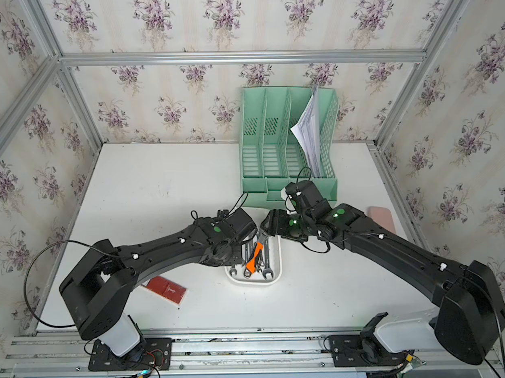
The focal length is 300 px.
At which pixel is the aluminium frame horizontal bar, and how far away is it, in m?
(113, 55), 0.974 m
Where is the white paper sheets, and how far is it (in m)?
(306, 127), 0.909 m
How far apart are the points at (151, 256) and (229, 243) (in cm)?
17.9
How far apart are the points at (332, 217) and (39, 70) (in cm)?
91.2
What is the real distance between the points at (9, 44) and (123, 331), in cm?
77.0
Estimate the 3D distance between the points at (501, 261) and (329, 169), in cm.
50.9
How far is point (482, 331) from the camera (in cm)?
41.8
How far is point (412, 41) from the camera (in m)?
0.960
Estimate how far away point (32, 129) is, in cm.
86.9
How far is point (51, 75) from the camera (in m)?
0.885
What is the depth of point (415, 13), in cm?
89.2
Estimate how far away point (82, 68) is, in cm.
101.0
